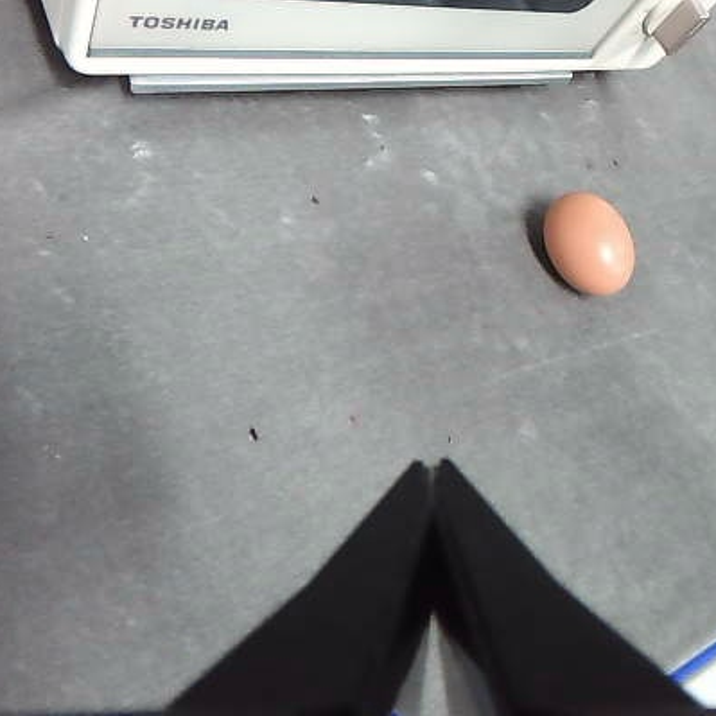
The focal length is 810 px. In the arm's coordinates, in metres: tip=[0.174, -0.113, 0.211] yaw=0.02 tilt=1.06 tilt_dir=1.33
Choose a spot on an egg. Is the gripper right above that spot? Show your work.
Egg: at (589, 244)
Spot straight below the gripper: (187, 709)
Offset right in the image ≈ 0.162 m
Offset up in the image ≈ 0.226 m
Image right, in the arm's axes = (cos(yaw), sin(yaw)) = (cos(0.02), sin(0.02)) = (1.000, 0.020)
Image up, in the arm's axes = (-sin(yaw), cos(yaw)) = (-0.020, 1.000)
Move = offset right × image right + offset up × image up = 0.162 × (1.000, 0.020) + 0.226 × (-0.020, 1.000) = (0.157, 0.229) m
Goal = tip + move = (0.174, -0.113) + (0.157, 0.229) = (0.331, 0.116) m
Distance to move = √(0.157² + 0.229²) = 0.278 m
Lined up (within 0.02 m)? 0.278 ≥ 0.02, so no
